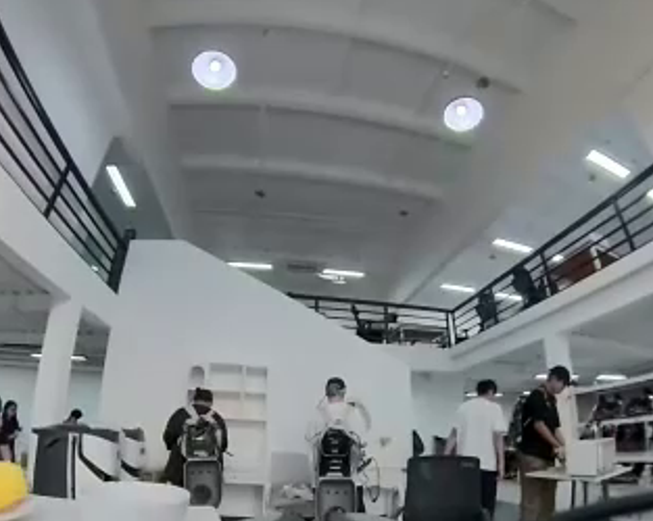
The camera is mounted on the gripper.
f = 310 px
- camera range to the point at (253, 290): 3.89 m
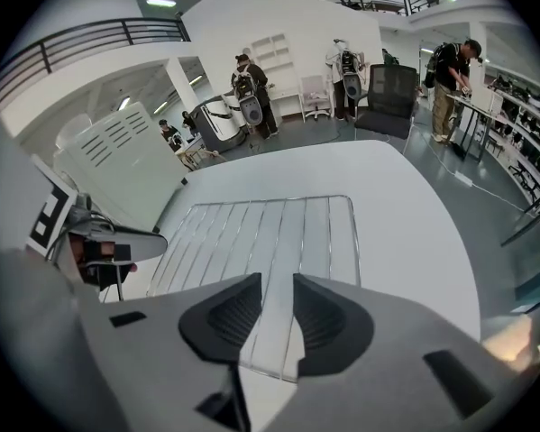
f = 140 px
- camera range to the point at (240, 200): 0.24 m
